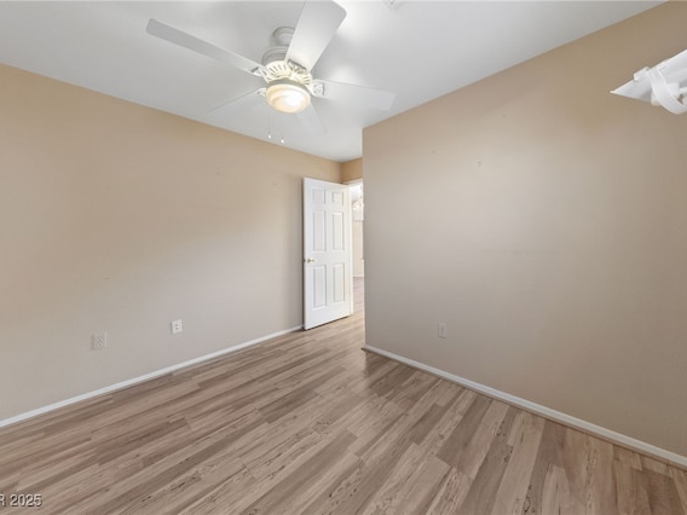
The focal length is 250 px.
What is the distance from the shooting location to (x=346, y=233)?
3.98m

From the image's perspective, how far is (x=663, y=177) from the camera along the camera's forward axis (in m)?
1.26

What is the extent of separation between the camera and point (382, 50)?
1.65 metres

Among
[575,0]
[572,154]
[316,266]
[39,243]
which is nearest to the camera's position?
[575,0]

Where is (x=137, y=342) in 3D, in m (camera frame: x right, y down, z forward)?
(-1.82, 0.76, 2.42)

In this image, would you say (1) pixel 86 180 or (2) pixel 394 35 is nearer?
(2) pixel 394 35

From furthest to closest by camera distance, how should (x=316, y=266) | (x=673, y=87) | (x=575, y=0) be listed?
(x=316, y=266)
(x=575, y=0)
(x=673, y=87)

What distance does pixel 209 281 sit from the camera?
2.85 metres

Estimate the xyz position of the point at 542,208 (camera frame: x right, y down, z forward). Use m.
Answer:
(1.40, -0.34, 1.67)

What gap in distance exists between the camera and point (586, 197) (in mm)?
1502

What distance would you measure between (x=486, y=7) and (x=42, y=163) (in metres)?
3.12

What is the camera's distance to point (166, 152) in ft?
8.36

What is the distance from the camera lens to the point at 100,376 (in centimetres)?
225

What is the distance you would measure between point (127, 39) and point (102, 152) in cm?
100

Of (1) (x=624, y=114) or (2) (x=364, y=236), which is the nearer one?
(1) (x=624, y=114)

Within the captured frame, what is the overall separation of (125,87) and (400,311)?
3033 millimetres

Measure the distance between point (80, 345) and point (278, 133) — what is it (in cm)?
263

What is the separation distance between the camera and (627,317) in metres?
1.38

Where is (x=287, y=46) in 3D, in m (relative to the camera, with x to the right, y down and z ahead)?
(-0.33, -1.29, 1.59)

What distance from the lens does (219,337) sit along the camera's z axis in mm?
2898

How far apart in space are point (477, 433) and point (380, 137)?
2674 mm

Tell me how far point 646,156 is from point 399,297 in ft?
6.42
